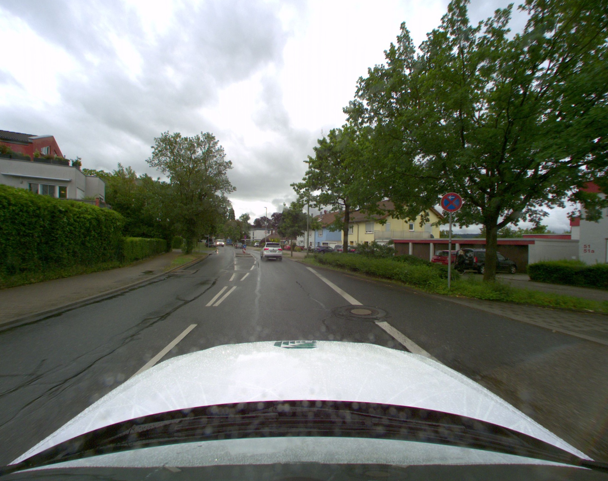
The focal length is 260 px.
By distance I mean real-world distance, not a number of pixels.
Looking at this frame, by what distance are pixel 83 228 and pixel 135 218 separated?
2484cm

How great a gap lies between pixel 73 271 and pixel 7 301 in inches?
190

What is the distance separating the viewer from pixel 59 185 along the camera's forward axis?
2019 centimetres

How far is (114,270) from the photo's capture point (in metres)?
13.2

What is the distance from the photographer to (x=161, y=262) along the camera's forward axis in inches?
742

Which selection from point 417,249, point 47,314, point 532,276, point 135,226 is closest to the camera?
point 47,314

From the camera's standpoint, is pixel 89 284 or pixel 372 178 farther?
pixel 372 178

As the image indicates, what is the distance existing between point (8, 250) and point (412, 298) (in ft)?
40.6

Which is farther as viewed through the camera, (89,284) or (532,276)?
(532,276)

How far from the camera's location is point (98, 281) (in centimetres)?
980

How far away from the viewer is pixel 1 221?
24.1 ft

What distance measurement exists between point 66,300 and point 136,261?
12.9 meters

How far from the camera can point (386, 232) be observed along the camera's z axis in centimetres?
3285

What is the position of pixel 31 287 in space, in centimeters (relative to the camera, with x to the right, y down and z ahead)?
(-867, 148, 783)

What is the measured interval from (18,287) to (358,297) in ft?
34.8

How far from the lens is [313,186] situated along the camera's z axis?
18607 mm

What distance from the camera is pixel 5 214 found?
7.30m

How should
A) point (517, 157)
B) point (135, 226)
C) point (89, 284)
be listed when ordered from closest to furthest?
point (517, 157), point (89, 284), point (135, 226)

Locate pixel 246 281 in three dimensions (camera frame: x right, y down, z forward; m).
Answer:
(-2.34, 1.63, 10.41)

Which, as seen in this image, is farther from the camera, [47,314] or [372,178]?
[372,178]

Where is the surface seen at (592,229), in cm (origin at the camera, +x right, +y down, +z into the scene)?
(1706, -60, 1622)

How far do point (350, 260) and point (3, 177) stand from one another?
85.9 ft

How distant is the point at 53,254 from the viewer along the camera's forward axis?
960 centimetres
